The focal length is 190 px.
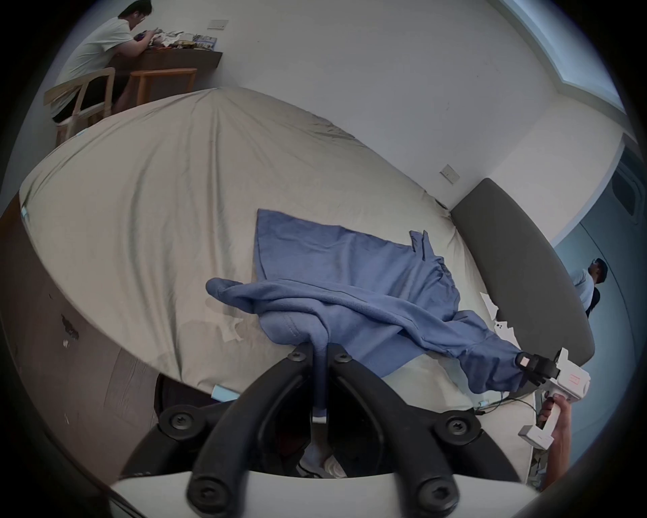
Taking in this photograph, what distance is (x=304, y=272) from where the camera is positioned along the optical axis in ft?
1.00

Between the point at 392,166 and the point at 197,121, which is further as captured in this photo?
the point at 392,166

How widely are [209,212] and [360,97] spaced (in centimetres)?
129.1

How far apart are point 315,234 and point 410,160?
129.6 cm

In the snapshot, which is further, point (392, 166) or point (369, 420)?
point (392, 166)

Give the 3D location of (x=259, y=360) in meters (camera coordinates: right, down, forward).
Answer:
(-0.078, 0.122, 0.205)

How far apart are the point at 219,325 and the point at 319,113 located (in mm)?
1414

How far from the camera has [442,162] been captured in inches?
46.43

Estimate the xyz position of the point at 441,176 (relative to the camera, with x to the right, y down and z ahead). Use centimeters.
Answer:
(94.9, -66.8, 126.4)

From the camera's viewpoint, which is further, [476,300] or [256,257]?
[476,300]

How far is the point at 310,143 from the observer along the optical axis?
0.69m

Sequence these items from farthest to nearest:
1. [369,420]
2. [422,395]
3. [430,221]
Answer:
1. [430,221]
2. [422,395]
3. [369,420]

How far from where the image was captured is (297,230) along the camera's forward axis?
0.36 meters

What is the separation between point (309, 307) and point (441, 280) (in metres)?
0.54

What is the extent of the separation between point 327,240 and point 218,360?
28.4 cm

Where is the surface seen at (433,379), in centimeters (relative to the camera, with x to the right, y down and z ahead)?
(23.2, 25.3, 31.3)

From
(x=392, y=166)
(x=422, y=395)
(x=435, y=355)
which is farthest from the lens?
(x=392, y=166)

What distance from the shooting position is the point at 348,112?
1.06 m

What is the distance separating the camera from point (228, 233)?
282 mm

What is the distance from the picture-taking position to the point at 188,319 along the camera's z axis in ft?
0.61

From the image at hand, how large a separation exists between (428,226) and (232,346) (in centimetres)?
91.6

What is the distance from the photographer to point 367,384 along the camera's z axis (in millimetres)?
64

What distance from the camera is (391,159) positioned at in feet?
4.14
